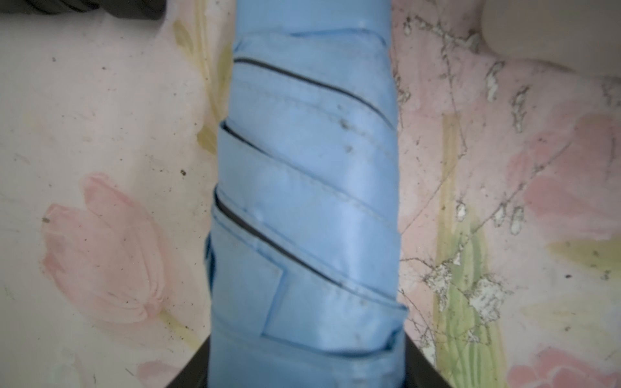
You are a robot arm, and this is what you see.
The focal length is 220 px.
Operator: How far from the camera would you say the point at (81, 271) is?
Robot: Looks like 17.1cm.
Operator: distance camera the point at (174, 109)
Robot: The depth is 13.7cm.
Operator: Estimate the real-world distance between the point at (174, 109) and the point at (553, 75).
Robot: Somewhere around 20.8cm.
Operator: The point at (553, 75) closer than the point at (364, 32)?
Robot: no
Operator: In this picture, how far from the camera is the point at (442, 52)?
Robot: Roughly 11.3cm from the viewpoint.
Operator: Give the depth of the point at (129, 58) relative to the camera.
Robot: It's about 13.4cm away.
Operator: Distance from the point at (81, 118) to the point at (81, 271)?
Robot: ~11.1cm
Operator: distance from camera to the point at (81, 118)?
Robot: I'd say 14.6cm.
